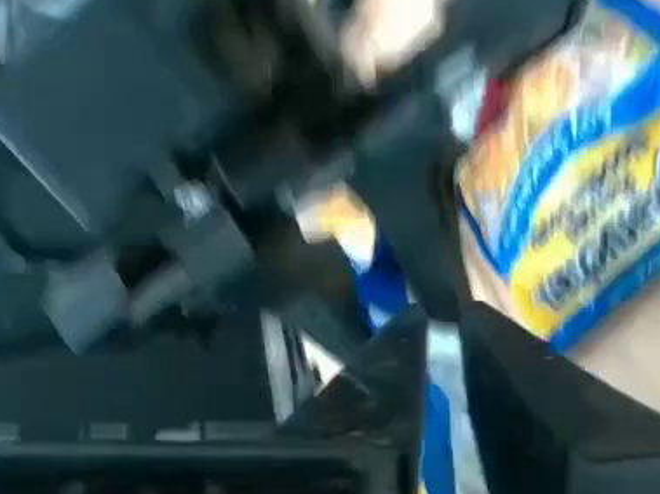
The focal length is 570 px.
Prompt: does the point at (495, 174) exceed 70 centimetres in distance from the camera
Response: nope

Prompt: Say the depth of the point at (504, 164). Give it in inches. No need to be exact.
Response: 11 inches

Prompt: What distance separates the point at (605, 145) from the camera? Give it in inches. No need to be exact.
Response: 9 inches

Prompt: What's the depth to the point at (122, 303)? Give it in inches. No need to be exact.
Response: 7 inches

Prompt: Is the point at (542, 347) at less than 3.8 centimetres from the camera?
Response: nope

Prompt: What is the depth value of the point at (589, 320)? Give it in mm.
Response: 235 millimetres

